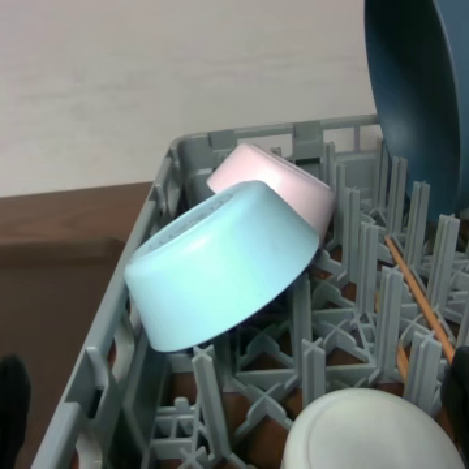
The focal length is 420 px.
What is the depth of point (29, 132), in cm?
59.9
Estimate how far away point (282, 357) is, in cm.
29.6
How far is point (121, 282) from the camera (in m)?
0.252
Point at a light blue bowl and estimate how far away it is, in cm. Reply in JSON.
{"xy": [223, 259], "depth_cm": 20.6}
